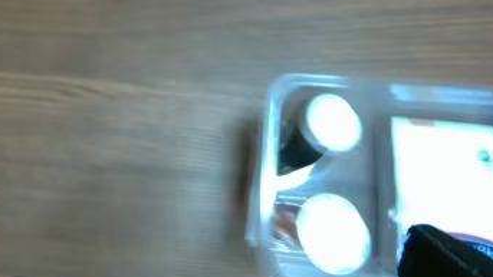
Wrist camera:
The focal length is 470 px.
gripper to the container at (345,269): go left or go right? right
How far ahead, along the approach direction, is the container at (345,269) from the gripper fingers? 96 millimeters
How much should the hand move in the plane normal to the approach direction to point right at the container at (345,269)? 85 millimeters right and 118 millimeters down
